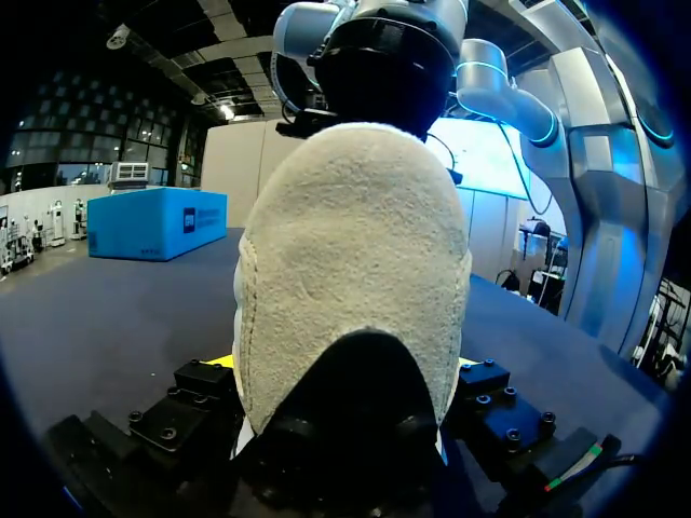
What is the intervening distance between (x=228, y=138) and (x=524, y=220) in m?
3.793

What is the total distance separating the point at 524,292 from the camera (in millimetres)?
2039

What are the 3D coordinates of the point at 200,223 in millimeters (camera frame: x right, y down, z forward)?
(-356, -100, 481)

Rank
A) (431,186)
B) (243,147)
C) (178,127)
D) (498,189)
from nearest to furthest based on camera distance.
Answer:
1. (431,186)
2. (498,189)
3. (243,147)
4. (178,127)

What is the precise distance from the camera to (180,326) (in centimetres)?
16.1

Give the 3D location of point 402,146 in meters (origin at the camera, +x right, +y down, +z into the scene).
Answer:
(0.015, -0.031, 0.053)

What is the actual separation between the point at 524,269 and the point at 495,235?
0.592m

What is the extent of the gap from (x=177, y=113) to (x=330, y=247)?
23.656ft

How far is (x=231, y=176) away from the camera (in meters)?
2.259

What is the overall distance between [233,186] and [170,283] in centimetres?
245.3

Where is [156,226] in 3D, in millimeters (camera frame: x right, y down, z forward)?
(-351, -72, 316)

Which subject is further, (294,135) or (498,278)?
(498,278)

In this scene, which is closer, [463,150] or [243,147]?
[463,150]

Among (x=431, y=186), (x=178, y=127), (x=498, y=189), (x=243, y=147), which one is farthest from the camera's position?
(x=178, y=127)

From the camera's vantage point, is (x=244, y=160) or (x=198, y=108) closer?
(x=244, y=160)

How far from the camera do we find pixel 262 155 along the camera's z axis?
2202mm

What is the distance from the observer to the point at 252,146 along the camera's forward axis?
7.138 ft

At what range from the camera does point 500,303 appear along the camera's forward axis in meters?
0.280

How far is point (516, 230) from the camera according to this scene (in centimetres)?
229.1

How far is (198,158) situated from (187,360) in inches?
254.89

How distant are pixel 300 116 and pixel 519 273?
9.886 ft

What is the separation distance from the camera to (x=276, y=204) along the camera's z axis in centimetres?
5.5

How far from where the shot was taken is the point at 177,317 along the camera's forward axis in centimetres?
17.3
